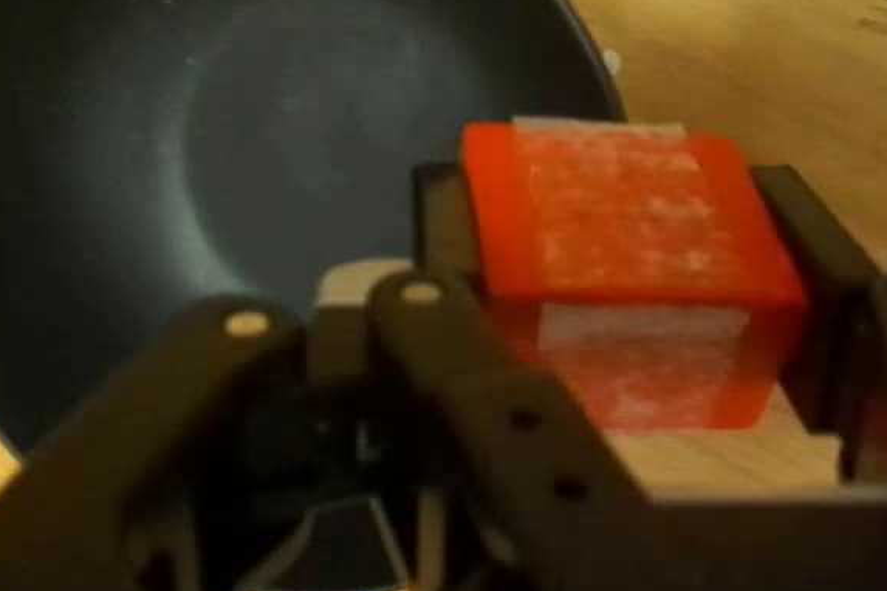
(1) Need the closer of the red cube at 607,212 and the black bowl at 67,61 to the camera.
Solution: the red cube
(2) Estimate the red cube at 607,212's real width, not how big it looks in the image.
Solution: 4.1 centimetres
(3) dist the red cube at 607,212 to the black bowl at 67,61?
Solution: 18.1 centimetres
